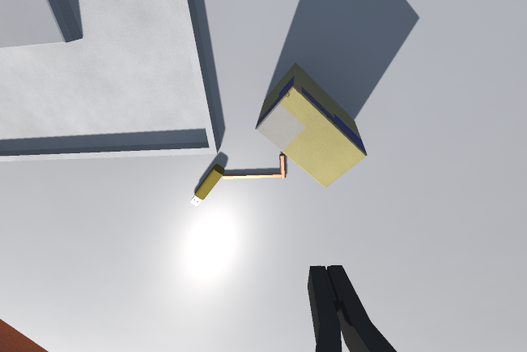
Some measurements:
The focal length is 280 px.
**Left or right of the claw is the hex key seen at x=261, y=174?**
Left.

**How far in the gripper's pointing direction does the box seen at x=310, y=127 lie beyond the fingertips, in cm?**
7.8 centimetres.

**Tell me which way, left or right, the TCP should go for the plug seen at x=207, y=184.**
Left.

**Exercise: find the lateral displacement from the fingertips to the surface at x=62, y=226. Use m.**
Left 0.261 metres.

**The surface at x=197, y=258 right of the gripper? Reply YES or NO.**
NO.

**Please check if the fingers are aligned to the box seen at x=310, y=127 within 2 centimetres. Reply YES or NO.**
NO.

